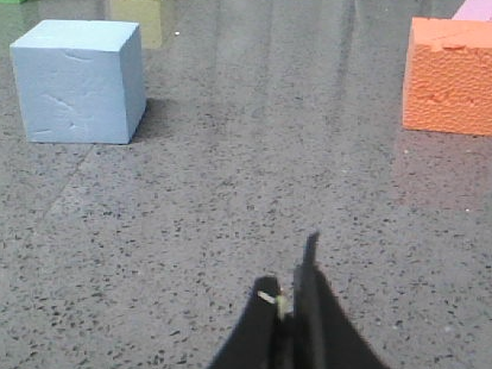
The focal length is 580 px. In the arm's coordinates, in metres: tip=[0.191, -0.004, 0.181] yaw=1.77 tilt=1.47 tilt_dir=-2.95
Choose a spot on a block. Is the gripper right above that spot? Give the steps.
Block: at (79, 76)
Spot straight below the gripper: below the image
Offset right in the image ~ -0.118 m
Offset up in the image ~ 0.230 m
Image right, in the arm's axes = (cos(yaw), sin(yaw)) = (cos(1.77), sin(1.77)) = (-0.198, 0.980)
Image up, in the arm's axes = (-sin(yaw), cos(yaw)) = (-0.980, -0.198)
Move = offset right * image right + offset up * image up = -0.118 * (-0.198, 0.980) + 0.230 * (-0.980, -0.198) = (-0.202, -0.161) m
New position = tip + move = (0.191, -0.004) + (-0.202, -0.161) = (-0.011, -0.165) m
Distance to move = sqrt((-0.202)**2 + (-0.161)**2) = 0.258 m
Lined up (within 0.02 m)? 0.258 >= 0.02, so no
